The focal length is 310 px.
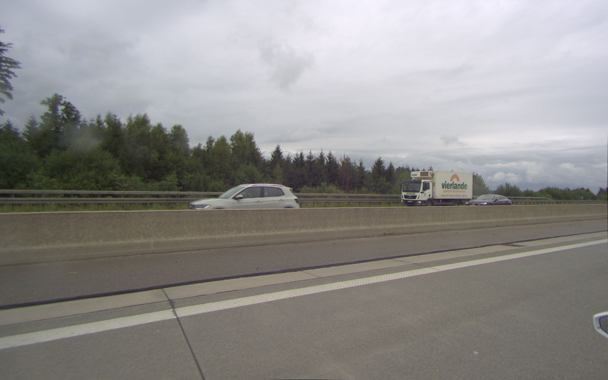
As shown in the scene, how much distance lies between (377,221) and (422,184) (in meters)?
21.6

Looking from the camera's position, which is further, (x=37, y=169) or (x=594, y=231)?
(x=37, y=169)

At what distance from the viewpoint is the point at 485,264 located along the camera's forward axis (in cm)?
663

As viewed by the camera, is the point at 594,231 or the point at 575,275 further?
the point at 594,231

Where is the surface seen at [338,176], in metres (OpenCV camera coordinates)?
(7.37, -3.51, 70.90)

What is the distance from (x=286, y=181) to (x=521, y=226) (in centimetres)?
4863

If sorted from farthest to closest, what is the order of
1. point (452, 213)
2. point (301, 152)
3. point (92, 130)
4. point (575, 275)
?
point (301, 152), point (92, 130), point (452, 213), point (575, 275)

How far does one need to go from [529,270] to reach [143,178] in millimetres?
46453

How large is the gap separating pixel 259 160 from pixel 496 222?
140 ft

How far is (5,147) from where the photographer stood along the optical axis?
34.5 m

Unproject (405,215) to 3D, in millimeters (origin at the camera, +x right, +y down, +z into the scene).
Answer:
(3497, 789, 11043)

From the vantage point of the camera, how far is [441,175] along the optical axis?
28749mm

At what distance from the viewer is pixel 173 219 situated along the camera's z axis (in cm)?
708

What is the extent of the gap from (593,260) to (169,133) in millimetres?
56261

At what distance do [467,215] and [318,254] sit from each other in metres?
8.77

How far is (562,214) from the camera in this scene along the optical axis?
695 inches

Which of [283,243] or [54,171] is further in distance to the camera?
[54,171]

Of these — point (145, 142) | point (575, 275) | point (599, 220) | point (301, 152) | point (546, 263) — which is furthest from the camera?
point (301, 152)

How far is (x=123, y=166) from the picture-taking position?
42434 mm

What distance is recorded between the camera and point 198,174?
4463cm

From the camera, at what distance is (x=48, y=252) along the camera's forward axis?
5870 millimetres

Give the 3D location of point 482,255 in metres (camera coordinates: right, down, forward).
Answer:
(4.25, 1.47, 7.51)

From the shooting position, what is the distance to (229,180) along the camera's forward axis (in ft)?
154
